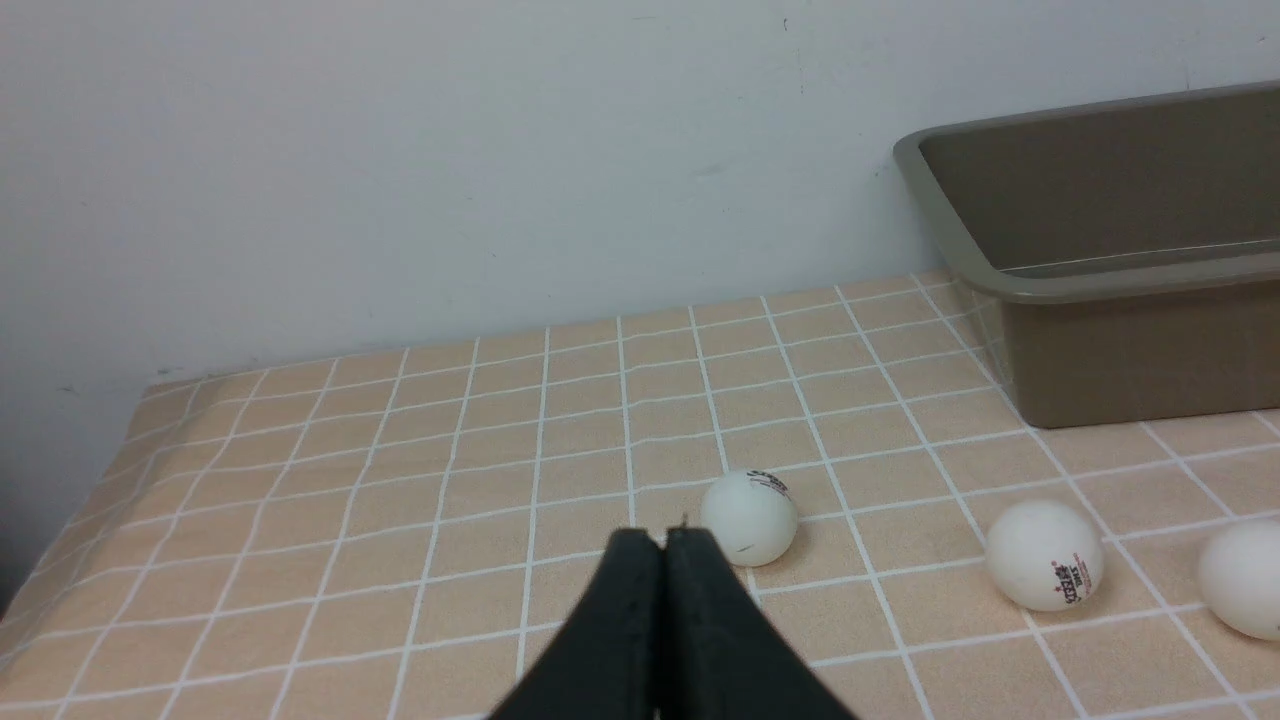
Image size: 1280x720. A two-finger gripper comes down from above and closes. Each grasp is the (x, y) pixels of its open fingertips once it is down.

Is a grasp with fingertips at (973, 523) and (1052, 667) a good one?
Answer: Yes

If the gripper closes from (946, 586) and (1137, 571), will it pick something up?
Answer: Yes

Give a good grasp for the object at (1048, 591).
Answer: [[952, 568], [1136, 600]]

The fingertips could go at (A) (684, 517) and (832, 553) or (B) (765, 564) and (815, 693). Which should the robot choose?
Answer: A

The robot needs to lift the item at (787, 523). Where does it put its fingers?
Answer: [[658, 528], [849, 560]]

